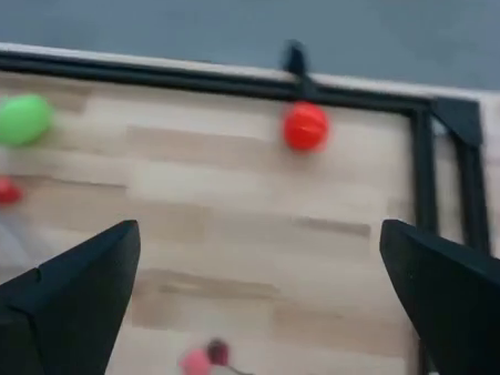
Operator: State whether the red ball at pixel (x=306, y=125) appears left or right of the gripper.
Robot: right
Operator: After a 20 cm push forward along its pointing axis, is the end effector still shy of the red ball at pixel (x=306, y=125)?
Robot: yes
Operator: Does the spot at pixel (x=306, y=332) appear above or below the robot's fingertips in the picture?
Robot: below
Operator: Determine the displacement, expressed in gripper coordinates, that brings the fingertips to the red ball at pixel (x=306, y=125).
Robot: 6.4 cm to the right / 3.2 cm down / 29.2 cm forward
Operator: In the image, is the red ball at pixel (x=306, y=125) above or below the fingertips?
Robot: above
